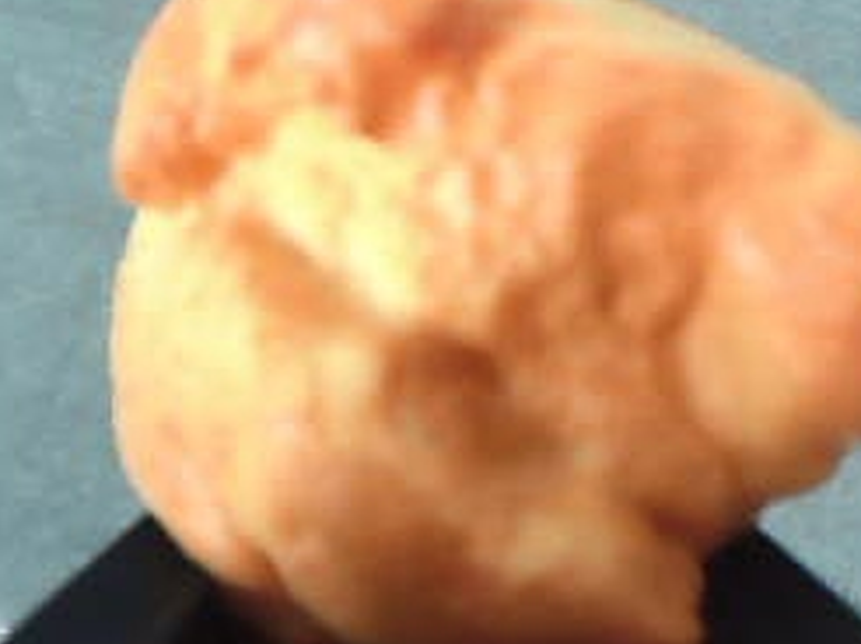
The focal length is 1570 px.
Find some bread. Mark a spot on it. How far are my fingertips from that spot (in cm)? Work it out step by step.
Where the fingertips would meet: pixel (446, 489), depth: about 12.3 cm
Bread: pixel (512, 281), depth: about 8.5 cm
Ahead = object depth - fingertip depth = 8.5 - 12.3 = -3.8 cm
Right of the fingertips: about 0.3 cm
Down from the fingertips: about -2.0 cm
Straight-line distance = sqrt(ahead^2 + right^2 + down^2) = sqrt((-3.8)^2 + 0.3^2 + (-2.0)^2) = 4.3 cm
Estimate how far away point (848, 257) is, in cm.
8.6
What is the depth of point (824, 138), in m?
0.092
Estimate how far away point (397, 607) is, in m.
0.083
